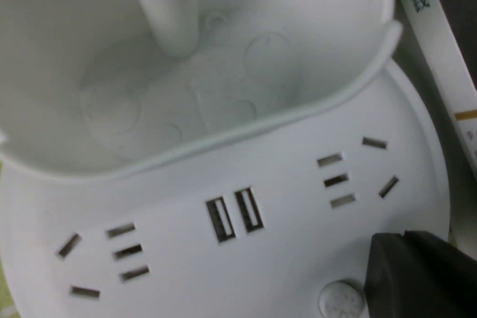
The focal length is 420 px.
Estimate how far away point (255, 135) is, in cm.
11.6
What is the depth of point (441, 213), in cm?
12.6
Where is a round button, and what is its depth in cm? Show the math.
Position in the image: (341, 303)
Edge pixels: (318, 300), (364, 300)
Apparent size = 364 − 318 = 46 px
Physical size ≈ 1.3 cm
Depth = focal length × physical size / apparent size = 420 × 1.3 / 46 = 11.9 cm
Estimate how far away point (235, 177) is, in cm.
11.7
